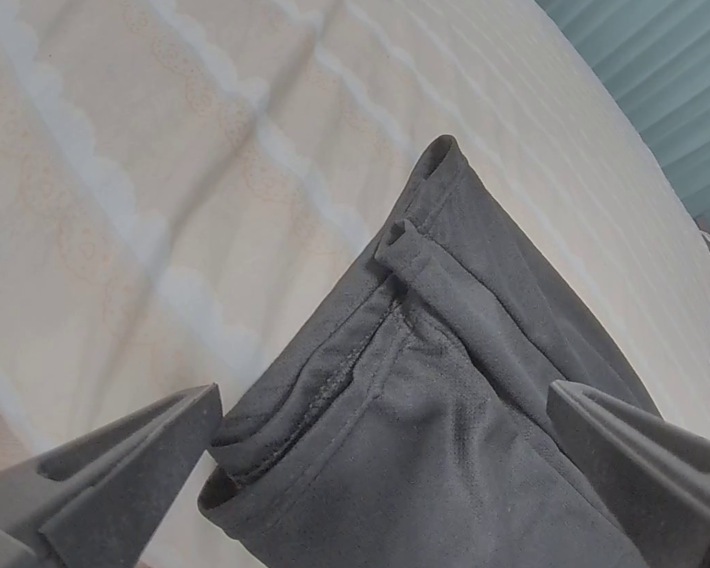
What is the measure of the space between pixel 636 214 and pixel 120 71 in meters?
0.66

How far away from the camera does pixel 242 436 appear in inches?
4.37

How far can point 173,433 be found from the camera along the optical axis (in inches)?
2.96

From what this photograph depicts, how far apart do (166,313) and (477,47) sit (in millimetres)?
404

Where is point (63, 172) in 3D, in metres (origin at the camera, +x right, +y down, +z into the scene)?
(-0.103, -0.034, 0.101)

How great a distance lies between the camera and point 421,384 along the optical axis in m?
0.15

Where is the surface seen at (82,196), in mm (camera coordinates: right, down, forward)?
(-94, -26, 103)

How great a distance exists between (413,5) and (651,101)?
1.55m

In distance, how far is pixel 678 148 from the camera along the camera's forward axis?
1153mm

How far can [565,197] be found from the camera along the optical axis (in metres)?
0.31

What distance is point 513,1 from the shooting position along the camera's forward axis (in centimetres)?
59.0

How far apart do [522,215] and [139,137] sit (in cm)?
25.0

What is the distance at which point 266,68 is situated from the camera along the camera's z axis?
0.525ft

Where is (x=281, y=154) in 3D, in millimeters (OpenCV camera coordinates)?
(-35, -58, 155)

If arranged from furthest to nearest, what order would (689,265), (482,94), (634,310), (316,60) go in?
1. (689,265)
2. (634,310)
3. (482,94)
4. (316,60)

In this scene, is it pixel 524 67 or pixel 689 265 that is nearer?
pixel 524 67

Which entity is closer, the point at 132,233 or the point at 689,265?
the point at 132,233

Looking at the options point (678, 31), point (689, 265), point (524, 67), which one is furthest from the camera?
point (678, 31)

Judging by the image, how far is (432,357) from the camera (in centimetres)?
15.3

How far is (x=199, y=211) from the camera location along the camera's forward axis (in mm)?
127

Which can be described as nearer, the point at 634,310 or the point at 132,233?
the point at 132,233

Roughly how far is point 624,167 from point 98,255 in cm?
75.9

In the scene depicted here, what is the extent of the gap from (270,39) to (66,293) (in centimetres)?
16.2
